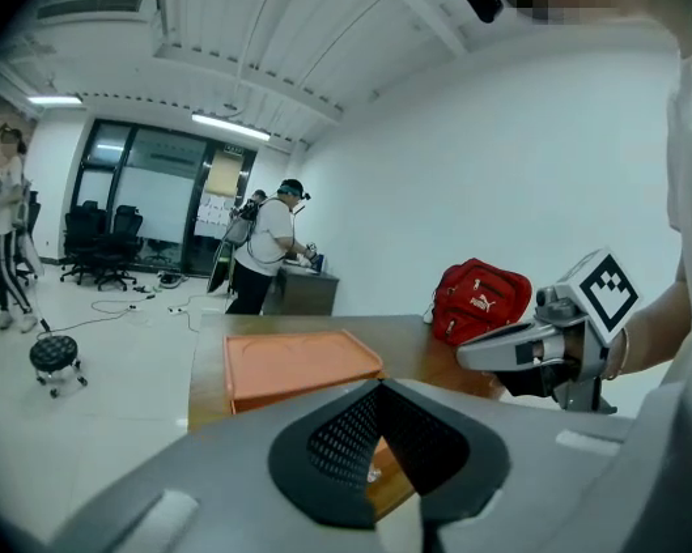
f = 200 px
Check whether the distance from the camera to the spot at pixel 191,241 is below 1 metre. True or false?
False
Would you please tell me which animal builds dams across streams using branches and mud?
Beavers build dams across streams using branches and mud.
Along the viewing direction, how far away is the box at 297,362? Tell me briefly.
Around 0.28 metres.
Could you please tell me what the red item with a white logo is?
A backpack.
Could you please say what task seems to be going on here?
Someone seems to be using hand-held grippers to handle items on a table.
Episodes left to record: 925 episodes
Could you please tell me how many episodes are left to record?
There are 925 episodes left to record.
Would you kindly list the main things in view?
There is a wooden table with an orange tray and a red bag, two grippers, a black stool, office chairs, a desk and some people.
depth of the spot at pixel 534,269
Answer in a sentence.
That's 0.60 metres.
